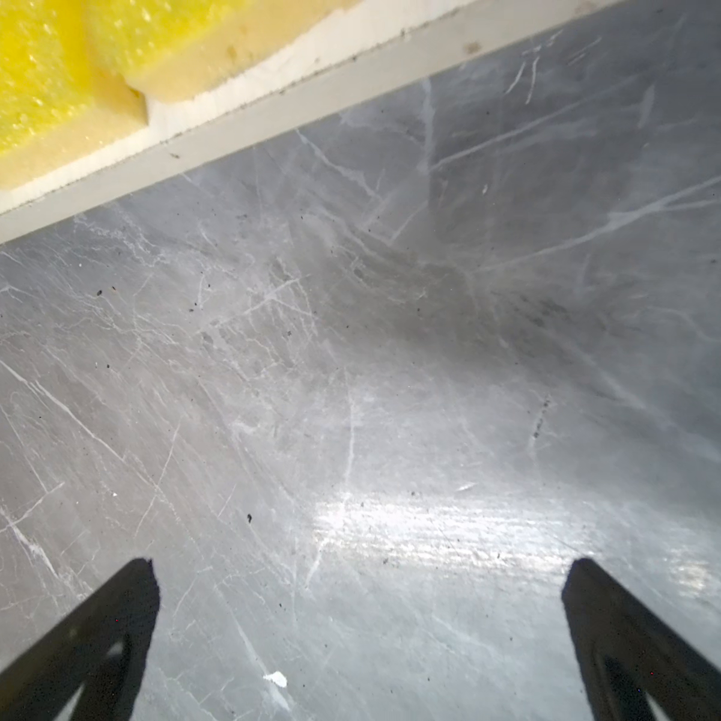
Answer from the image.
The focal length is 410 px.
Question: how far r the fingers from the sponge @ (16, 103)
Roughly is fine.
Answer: approximately 5 inches

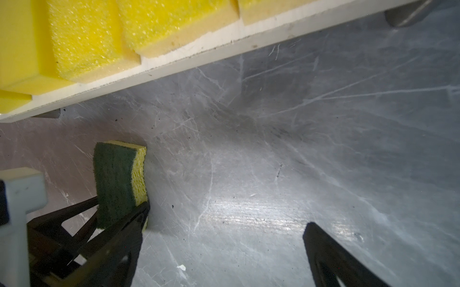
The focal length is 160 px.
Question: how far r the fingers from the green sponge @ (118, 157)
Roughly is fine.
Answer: approximately 7 inches

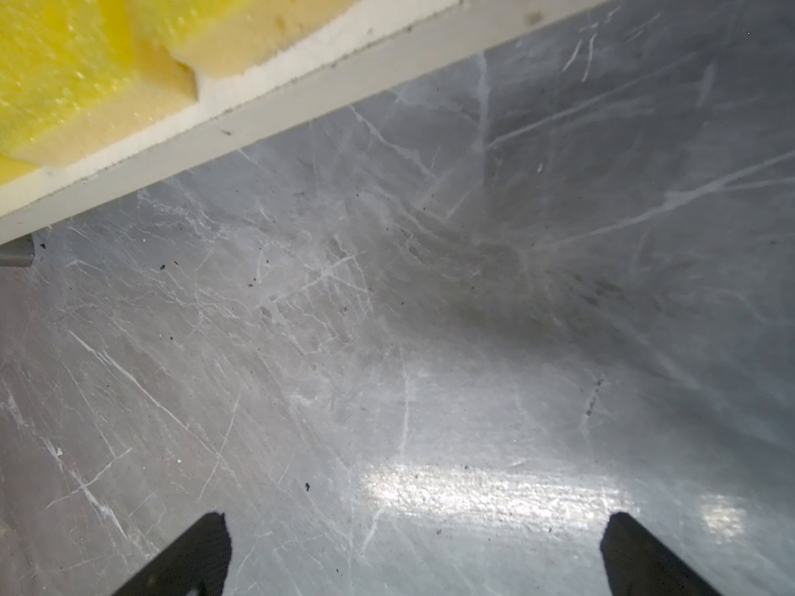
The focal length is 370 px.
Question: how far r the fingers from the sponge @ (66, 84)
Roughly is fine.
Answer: approximately 5 inches

